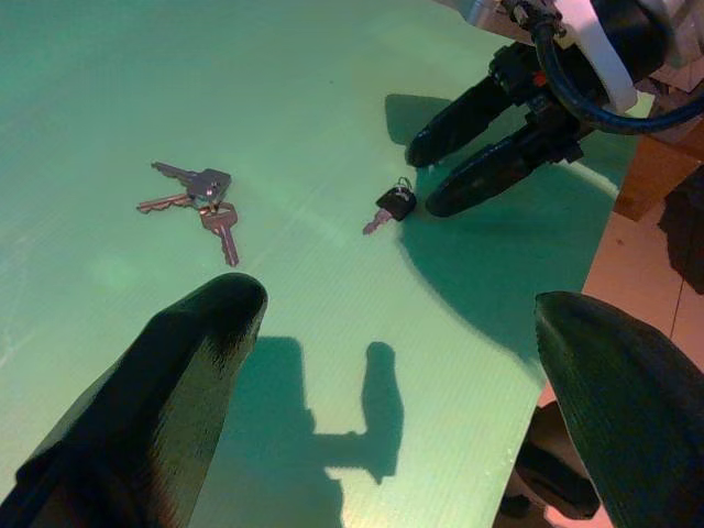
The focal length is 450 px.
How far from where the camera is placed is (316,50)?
1.107 feet

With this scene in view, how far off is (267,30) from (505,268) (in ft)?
0.838

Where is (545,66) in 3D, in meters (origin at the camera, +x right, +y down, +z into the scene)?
(0.067, -0.072, 0.155)

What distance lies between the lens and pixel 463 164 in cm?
24.8

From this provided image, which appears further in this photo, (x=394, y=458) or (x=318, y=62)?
(x=318, y=62)

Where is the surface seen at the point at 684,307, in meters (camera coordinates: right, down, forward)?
(0.672, 0.074, 0.900)

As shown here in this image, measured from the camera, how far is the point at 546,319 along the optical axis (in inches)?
3.82

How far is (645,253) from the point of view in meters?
0.938

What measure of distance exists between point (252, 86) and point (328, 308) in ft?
0.575

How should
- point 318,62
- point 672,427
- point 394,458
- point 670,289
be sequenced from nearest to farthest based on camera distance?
point 672,427, point 394,458, point 318,62, point 670,289

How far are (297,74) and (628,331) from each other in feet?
0.986

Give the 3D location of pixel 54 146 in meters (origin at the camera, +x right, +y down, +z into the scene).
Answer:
(-0.178, -0.074, 0.262)

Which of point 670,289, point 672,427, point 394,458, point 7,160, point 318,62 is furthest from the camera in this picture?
point 670,289

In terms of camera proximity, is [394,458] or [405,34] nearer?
[394,458]

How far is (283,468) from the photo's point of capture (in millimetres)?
196

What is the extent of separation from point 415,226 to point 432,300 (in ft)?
0.161

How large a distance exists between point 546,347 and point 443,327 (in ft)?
0.472

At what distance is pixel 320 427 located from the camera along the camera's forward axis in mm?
206

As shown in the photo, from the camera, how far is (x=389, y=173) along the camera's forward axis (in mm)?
284

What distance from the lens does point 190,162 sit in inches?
10.51

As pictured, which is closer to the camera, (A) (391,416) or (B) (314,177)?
(A) (391,416)

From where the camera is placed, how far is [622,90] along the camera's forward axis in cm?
18.7

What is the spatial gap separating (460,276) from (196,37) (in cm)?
26.1
